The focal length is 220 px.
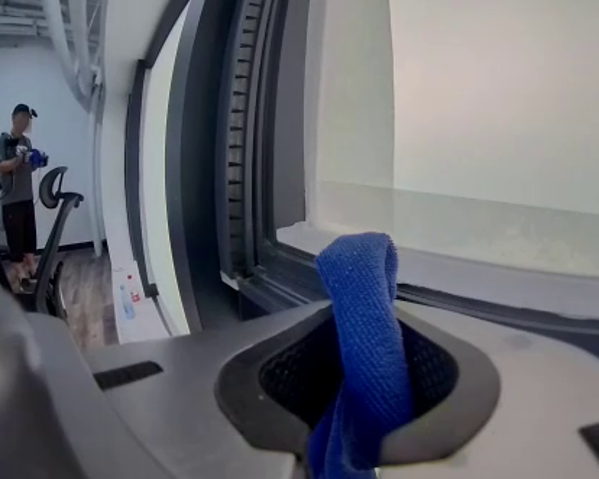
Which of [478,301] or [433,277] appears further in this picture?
[433,277]

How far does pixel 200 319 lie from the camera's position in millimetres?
221

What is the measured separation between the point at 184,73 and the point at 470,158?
247mm

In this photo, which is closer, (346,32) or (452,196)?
(452,196)

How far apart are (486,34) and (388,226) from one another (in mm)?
166

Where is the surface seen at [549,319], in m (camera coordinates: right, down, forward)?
(0.106, 0.044, 0.057)

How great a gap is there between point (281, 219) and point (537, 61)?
0.231 meters

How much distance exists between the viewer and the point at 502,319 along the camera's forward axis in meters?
0.072

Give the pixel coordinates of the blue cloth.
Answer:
(363, 340)

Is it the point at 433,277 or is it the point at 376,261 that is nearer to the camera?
the point at 376,261

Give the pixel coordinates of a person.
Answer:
(19, 196)

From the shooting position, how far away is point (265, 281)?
0.184m

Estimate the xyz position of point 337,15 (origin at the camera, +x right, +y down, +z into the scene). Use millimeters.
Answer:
(23, -220, 147)

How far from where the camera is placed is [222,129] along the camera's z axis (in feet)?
0.557

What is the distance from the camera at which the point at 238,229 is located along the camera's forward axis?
19.2cm

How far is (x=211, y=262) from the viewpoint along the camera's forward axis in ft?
0.689

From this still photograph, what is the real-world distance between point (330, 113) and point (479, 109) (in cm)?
13.0

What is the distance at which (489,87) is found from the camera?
3.24 inches

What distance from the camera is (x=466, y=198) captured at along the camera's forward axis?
115mm
